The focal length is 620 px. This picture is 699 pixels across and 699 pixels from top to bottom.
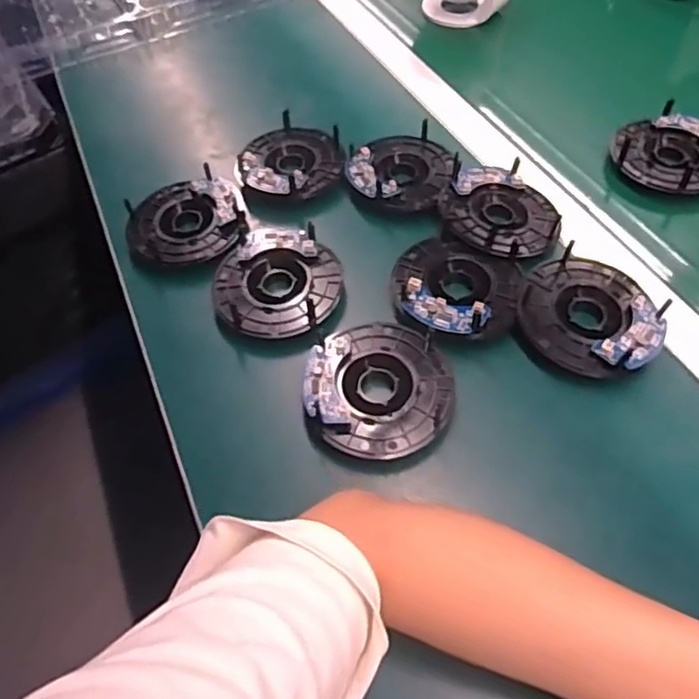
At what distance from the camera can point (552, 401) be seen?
44.6 centimetres

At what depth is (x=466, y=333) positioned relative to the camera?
448mm

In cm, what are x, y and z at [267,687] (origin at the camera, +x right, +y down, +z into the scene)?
(-2.8, 11.3, 23.2)

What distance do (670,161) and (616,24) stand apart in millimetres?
432

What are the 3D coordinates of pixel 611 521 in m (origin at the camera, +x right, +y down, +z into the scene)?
(0.162, 0.102, 0.406)

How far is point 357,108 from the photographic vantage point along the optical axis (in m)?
0.661

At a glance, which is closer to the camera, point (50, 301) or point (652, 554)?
point (652, 554)

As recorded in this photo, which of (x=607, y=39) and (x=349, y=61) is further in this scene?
(x=607, y=39)

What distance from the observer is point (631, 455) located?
0.420 metres

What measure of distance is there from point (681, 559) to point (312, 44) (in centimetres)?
64.0

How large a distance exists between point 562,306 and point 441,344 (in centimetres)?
9.6

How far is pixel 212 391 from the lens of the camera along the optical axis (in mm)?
472

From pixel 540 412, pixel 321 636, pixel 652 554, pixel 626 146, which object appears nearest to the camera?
pixel 321 636

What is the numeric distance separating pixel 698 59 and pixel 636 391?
681 mm

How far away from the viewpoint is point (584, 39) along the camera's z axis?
0.894 m

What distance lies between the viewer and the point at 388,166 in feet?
1.831

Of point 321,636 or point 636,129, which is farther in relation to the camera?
point 636,129

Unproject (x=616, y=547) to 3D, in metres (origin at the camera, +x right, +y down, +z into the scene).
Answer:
(0.160, 0.115, 0.397)

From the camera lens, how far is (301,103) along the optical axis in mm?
681

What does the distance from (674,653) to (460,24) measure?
691 mm

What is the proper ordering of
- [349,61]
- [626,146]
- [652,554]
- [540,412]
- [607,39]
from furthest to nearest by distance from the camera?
[607,39] → [349,61] → [626,146] → [540,412] → [652,554]

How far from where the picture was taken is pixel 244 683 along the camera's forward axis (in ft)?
0.737

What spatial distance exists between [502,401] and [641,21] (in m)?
0.702
